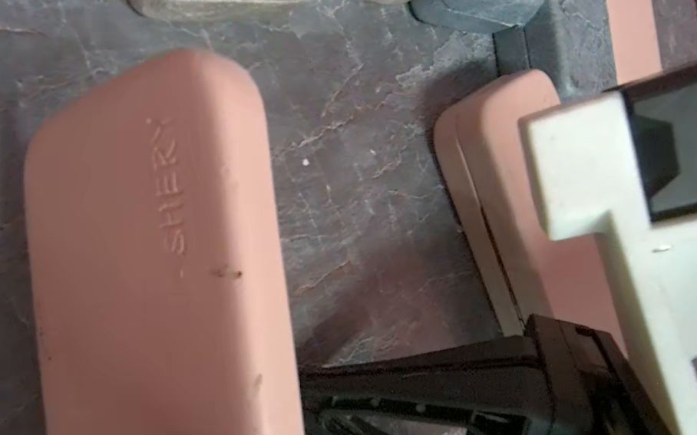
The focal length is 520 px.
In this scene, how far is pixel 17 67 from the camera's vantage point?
0.140 metres

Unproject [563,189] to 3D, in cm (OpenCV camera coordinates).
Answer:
(4.9, -0.5, 13.4)

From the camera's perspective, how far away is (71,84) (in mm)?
150

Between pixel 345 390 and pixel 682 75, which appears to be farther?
pixel 345 390

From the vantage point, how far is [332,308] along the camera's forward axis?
205 mm

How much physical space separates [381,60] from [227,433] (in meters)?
0.194

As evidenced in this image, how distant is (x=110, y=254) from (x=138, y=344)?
0.064 ft

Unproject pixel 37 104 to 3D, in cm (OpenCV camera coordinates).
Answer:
(-9.2, -3.1, 14.2)

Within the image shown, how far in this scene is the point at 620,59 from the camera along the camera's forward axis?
339 millimetres

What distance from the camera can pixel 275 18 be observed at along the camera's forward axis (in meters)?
0.210

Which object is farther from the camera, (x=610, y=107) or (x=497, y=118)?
(x=497, y=118)

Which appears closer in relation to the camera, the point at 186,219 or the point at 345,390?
the point at 186,219

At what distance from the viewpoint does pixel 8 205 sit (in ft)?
0.432

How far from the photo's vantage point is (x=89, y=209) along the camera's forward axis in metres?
0.107

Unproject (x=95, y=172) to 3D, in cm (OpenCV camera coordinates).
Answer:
(-5.5, -0.9, 10.6)

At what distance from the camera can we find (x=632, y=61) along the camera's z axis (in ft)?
1.149

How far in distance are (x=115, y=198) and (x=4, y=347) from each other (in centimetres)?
6.2

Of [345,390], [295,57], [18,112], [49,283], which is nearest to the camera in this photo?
[49,283]

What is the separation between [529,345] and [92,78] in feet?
0.524

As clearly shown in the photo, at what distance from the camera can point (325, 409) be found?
169 millimetres

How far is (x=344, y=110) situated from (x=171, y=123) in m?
0.137

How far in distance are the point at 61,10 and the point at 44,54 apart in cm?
1.5

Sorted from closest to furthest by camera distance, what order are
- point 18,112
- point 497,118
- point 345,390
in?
point 18,112
point 345,390
point 497,118
